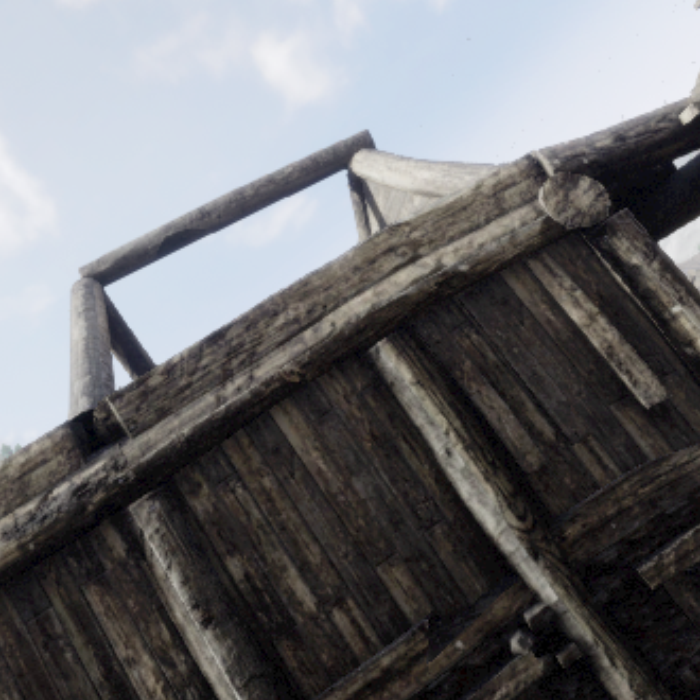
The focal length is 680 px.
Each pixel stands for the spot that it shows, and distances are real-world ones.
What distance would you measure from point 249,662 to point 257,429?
5.83 ft

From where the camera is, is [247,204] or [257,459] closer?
[257,459]

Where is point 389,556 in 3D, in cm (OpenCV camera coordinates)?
(32, 167, 542)

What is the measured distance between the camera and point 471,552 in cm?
549

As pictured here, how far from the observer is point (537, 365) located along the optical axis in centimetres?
583

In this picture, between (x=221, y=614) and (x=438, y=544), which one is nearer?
(x=221, y=614)

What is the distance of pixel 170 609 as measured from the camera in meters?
5.22

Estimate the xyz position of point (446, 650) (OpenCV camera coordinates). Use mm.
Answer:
(755, 2351, 5257)

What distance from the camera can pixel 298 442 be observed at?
5588 millimetres

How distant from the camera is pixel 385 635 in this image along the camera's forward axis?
17.3ft

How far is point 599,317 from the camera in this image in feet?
19.3

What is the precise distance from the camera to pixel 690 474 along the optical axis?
18.5 ft

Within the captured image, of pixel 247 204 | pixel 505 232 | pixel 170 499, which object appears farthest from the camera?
pixel 247 204

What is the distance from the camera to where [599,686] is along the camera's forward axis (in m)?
5.26

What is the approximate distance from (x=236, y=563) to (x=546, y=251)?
12.3ft

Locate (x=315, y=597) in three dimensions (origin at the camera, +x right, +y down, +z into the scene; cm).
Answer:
(-27, 194, 529)

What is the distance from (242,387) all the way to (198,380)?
387 millimetres

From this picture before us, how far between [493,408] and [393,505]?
1165mm

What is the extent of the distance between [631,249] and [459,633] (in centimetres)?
360

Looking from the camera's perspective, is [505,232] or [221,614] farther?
[505,232]

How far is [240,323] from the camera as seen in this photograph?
5.78 meters

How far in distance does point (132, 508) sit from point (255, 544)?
1008 millimetres

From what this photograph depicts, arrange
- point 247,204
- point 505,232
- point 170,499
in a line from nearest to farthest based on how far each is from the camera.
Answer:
point 170,499 → point 505,232 → point 247,204
